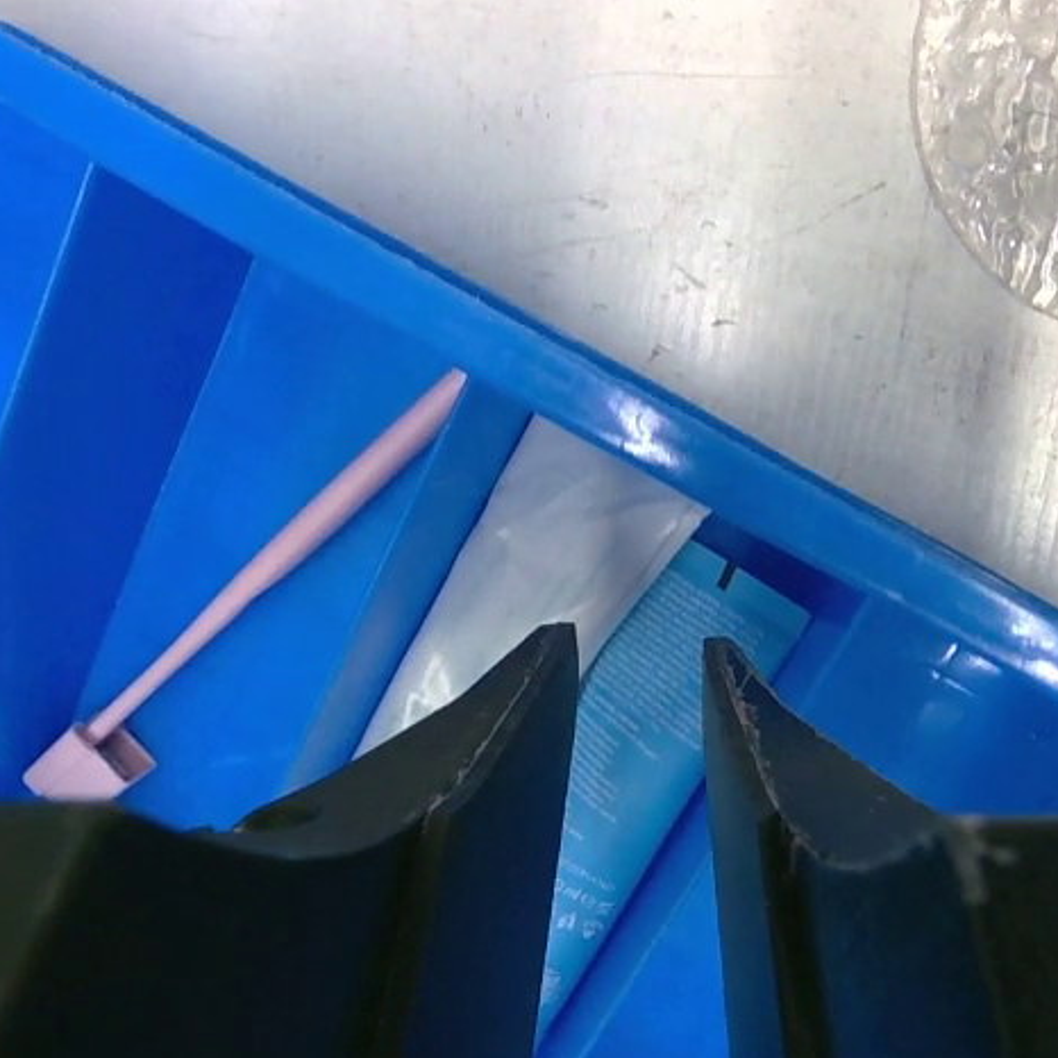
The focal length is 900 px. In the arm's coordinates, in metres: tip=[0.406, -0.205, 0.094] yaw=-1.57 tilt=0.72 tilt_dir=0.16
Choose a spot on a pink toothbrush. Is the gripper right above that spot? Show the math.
Pink toothbrush: at (96, 759)
Going straight down, the gripper lands at: (683, 580)
Offset right in the image ≈ -0.159 m
Offset up in the image ≈ -0.055 m
Image right, in the arm's axes = (cos(yaw), sin(yaw)) = (cos(-1.57), sin(-1.57)) = (0.001, -1.000)
Image up, in the arm's axes = (-sin(yaw), cos(yaw)) = (1.000, 0.001)
Move = offset right · image right + offset up · image up = -0.159 · (0.001, -1.000) + (-0.055) · (1.000, 0.001) = (-0.055, 0.159) m
Target = tip + move = (0.406, -0.205) + (-0.055, 0.159) = (0.351, -0.046) m
Distance to move = √((-0.055)² + 0.159²) = 0.168 m
Lined up (within 0.02 m)? 0.168 ≥ 0.02, so no
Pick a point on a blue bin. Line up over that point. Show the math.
Blue bin: at (178, 339)
Going straight down, the gripper lands at: (683, 580)
Offset right in the image ≈ -0.124 m
Offset up in the image ≈ 0.055 m
Image right, in the arm's axes = (cos(yaw), sin(yaw)) = (cos(-1.57), sin(-1.57)) = (0.001, -1.000)
Image up, in the arm's axes = (-sin(yaw), cos(yaw)) = (1.000, 0.001)
Move = offset right · image right + offset up · image up = -0.124 · (0.001, -1.000) + 0.055 · (1.000, 0.001) = (0.055, 0.124) m
Target = tip + move = (0.406, -0.205) + (0.055, 0.124) = (0.461, -0.081) m
Distance to move = √(0.055² + 0.124²) = 0.136 m
Lined up already (within 0.02 m)? 0.136 ≥ 0.02, so no
